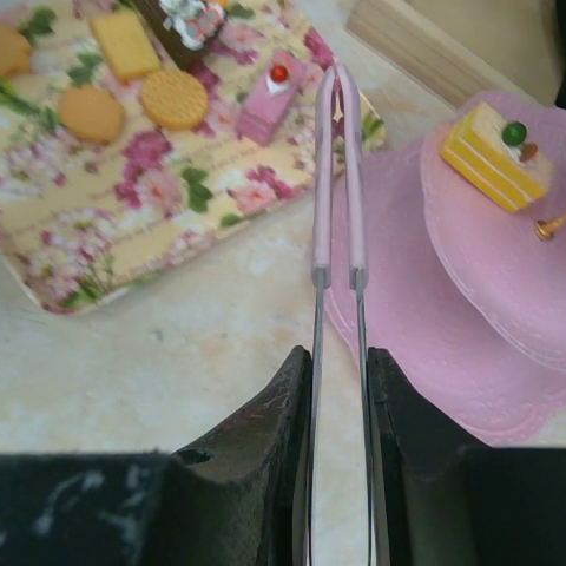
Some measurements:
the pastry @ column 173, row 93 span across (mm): 47
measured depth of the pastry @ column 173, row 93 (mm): 372
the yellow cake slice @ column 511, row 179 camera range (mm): 311
